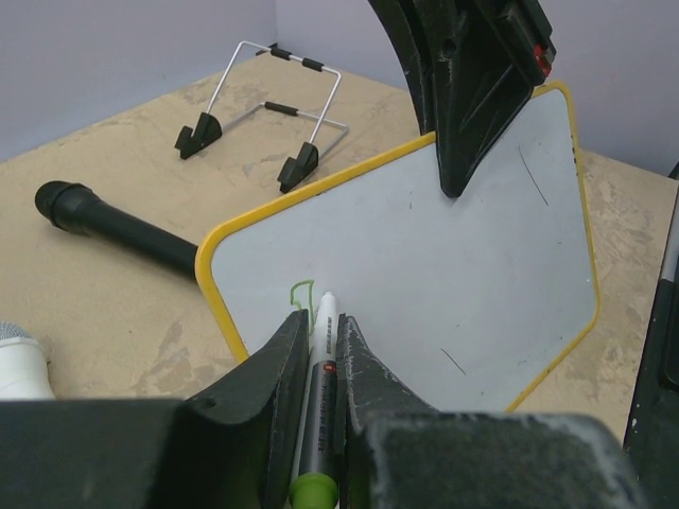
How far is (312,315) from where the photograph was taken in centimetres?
20.3

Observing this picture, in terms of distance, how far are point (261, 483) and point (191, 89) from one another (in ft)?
2.316

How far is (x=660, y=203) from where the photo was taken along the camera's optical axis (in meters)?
0.498

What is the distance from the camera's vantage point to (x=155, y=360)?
0.324 m

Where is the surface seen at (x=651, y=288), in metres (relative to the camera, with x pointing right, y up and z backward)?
(0.298, -0.030, -0.399)

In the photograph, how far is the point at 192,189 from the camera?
0.478 metres

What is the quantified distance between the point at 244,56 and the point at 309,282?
69.5cm

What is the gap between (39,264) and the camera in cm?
38.8

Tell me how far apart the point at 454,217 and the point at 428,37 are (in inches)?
3.98

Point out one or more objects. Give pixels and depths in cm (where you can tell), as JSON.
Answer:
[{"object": "bent-wire stand", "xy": [266, 103]}, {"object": "slim marker", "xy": [321, 361], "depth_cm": 13.0}, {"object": "thin green stroke", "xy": [311, 310]}]

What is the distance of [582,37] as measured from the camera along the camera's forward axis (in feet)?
1.781

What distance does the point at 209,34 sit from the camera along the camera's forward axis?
2.248 feet

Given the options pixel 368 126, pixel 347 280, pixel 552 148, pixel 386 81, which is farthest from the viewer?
pixel 386 81

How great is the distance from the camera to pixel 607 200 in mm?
497

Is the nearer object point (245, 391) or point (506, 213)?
point (245, 391)

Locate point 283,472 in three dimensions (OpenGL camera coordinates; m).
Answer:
(-0.013, -0.044, -0.084)

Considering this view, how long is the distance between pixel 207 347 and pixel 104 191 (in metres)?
0.258

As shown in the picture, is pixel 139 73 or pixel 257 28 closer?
pixel 139 73
